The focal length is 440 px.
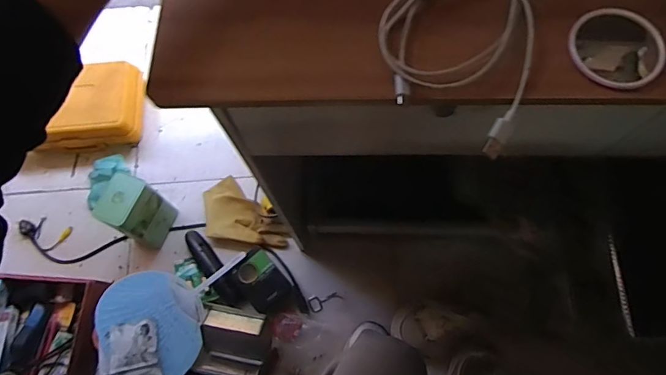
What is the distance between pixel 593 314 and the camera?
2.908 feet

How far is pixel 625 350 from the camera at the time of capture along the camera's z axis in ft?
2.656

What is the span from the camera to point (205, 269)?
992 millimetres

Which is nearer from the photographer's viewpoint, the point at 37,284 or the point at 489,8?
the point at 489,8

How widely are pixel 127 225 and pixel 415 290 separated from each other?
65.2cm

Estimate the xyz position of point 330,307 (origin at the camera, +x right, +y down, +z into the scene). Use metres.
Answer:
(-0.005, 0.268, 0.983)

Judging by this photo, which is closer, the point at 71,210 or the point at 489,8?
the point at 489,8

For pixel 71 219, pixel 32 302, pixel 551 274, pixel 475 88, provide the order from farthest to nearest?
pixel 71 219 → pixel 32 302 → pixel 551 274 → pixel 475 88

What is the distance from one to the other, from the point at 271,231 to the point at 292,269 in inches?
3.93

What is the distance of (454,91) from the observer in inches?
12.35

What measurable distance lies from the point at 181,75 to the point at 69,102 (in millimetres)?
925

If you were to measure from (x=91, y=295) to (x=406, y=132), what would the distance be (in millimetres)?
823

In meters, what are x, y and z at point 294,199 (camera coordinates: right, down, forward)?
(-0.077, 0.024, 0.866)

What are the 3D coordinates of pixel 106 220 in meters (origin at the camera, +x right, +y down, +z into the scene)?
(-0.461, 0.067, 0.895)

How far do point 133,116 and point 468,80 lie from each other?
1015mm

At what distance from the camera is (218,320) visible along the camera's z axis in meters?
0.880

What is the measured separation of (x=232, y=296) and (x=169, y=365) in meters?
0.182

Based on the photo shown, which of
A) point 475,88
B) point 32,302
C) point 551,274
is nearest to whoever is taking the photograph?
point 475,88

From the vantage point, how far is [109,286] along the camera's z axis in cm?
95.0

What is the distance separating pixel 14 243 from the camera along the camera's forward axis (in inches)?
43.29

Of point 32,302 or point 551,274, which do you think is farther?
point 32,302

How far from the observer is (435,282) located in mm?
1013

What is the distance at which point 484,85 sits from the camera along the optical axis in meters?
0.316
